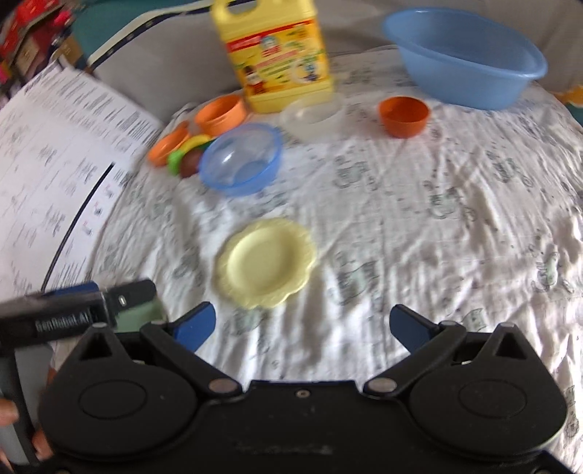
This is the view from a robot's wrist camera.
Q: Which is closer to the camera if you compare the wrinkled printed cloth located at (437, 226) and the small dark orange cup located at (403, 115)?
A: the wrinkled printed cloth
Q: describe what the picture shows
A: A black gripper reaches over a table with a floral cloth, holding a pale plate, several small orange cups, a blue cup, a clear cup, a yellow container and a large blue basin.
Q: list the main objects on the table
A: plate, cups, large basin, container with a label
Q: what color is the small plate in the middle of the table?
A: pale cream yellow
